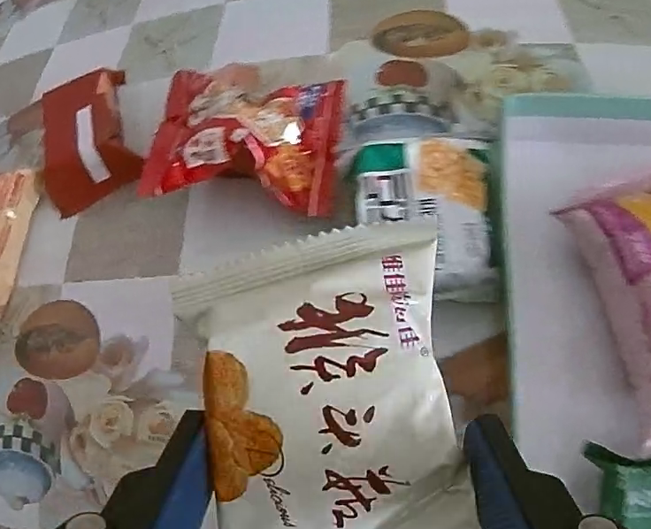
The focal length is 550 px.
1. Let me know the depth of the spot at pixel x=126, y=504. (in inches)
3.2 in
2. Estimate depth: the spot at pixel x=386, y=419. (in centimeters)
10.8 cm
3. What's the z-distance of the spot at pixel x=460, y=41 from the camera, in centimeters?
26.9 cm
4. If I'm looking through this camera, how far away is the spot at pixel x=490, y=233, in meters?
0.199 m
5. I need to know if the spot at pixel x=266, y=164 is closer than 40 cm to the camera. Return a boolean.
true
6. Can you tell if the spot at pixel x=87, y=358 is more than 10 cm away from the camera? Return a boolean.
true
